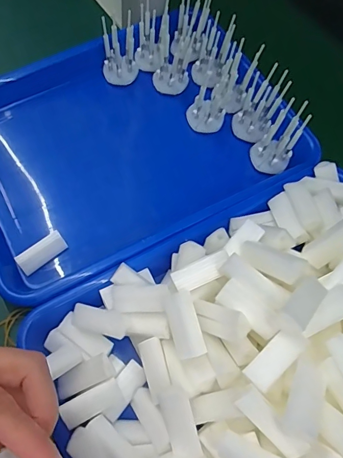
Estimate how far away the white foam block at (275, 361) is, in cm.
25.4
